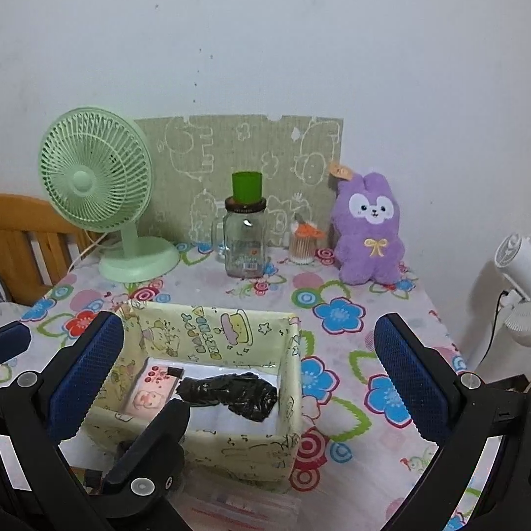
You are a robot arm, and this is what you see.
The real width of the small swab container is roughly 2.4 inches.
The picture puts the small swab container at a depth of 22.8 inches.
